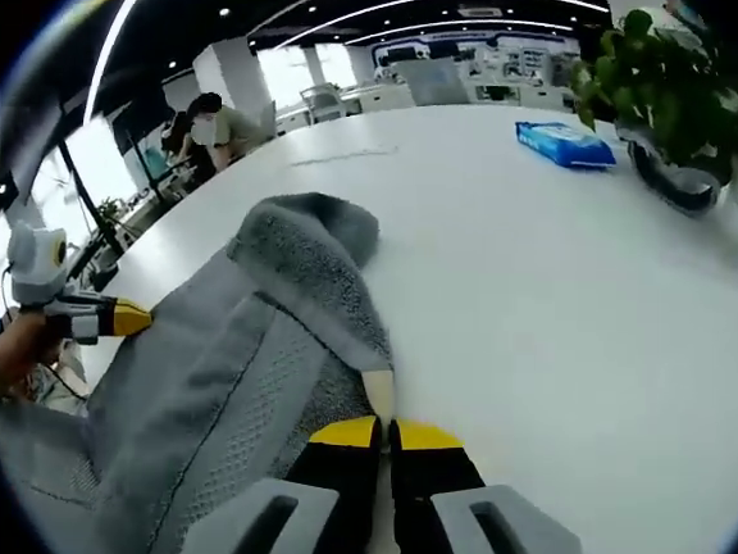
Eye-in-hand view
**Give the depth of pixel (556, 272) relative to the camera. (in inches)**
6

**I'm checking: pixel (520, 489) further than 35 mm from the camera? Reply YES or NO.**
YES.

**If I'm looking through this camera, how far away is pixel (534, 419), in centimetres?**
10

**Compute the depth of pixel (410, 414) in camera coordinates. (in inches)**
5

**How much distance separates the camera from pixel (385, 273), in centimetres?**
20

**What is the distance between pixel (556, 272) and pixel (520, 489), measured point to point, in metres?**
0.15

